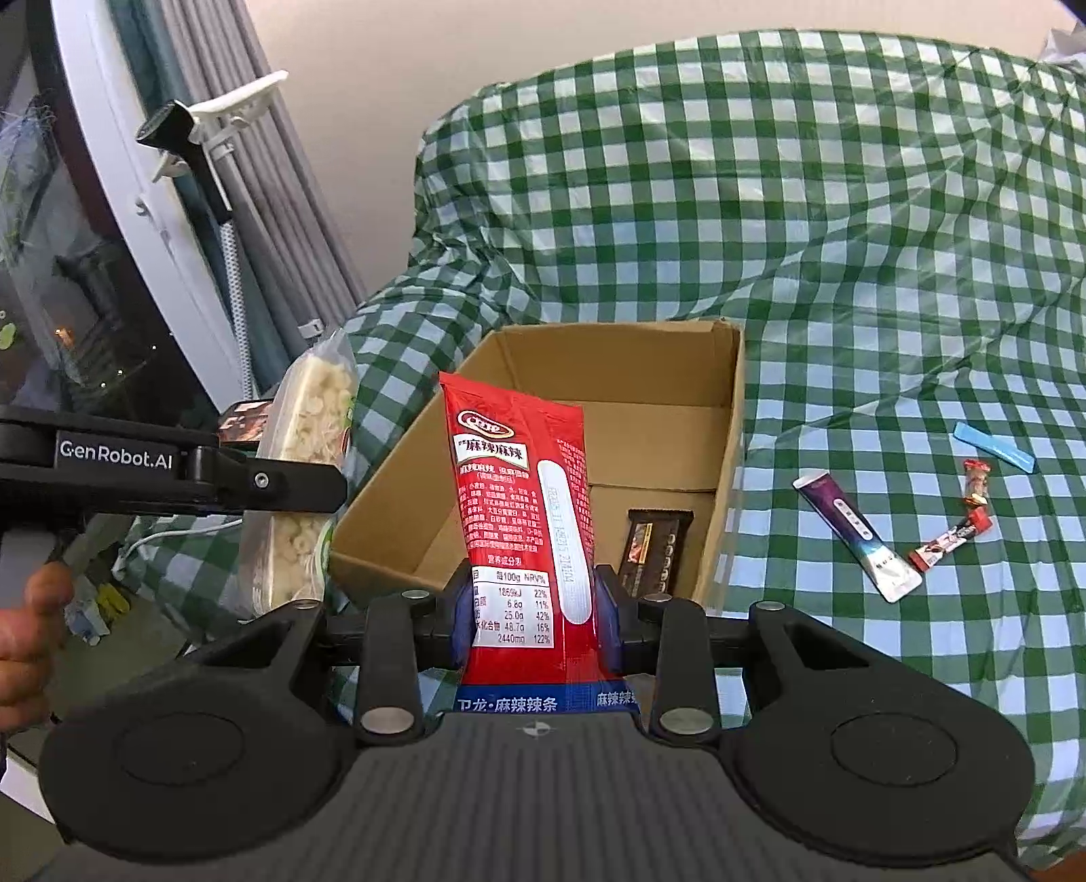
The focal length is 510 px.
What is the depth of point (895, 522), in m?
0.372
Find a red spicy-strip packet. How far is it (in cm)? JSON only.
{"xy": [523, 503], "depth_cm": 14.0}
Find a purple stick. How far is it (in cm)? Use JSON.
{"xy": [856, 537], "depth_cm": 36.7}
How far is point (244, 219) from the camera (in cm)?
71.0
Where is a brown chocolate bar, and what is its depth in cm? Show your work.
Position in the image: (652, 550)
Edge pixels: (624, 547), (681, 557)
Size in pixels = √((681 − 624)² + (557 − 547)²) = 58 px
Real size ≈ 4.6 cm
Distance from the camera = focal length × real size / size in pixels = 510 × 4.6 / 58 = 40.4 cm
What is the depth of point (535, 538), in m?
0.134
